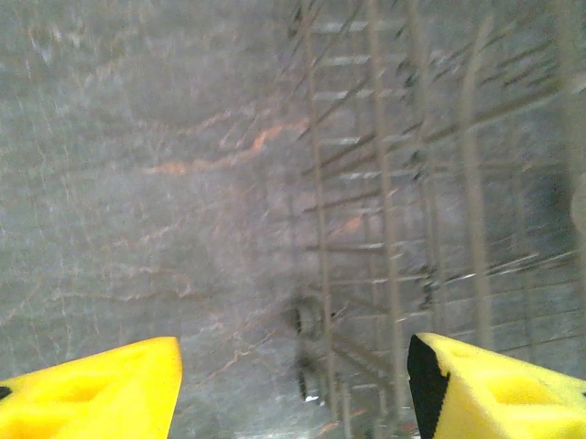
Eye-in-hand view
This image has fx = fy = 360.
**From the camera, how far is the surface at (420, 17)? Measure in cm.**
around 37.9 centimetres

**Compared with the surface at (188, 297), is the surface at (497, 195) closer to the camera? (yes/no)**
no

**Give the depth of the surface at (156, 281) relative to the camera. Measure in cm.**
around 28.5 centimetres

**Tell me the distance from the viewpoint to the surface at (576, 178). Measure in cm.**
around 42.7 centimetres

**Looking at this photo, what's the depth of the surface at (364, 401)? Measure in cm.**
around 32.6 centimetres

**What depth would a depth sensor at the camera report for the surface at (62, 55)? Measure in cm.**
around 27.8 centimetres

